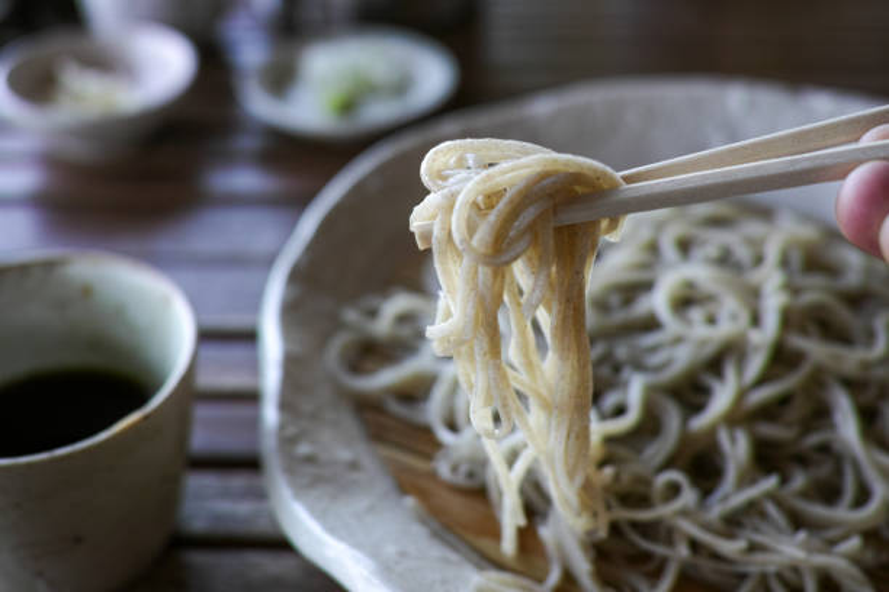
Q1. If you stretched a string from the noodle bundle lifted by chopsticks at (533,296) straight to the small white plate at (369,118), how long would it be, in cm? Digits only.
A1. 27.0

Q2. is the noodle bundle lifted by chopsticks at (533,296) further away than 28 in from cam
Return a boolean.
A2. false

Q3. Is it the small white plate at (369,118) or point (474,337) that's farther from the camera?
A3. small white plate at (369,118)

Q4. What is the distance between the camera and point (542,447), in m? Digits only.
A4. 0.349

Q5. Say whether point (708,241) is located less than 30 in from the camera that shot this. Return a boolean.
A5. true

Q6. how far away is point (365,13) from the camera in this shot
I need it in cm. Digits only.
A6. 67.6

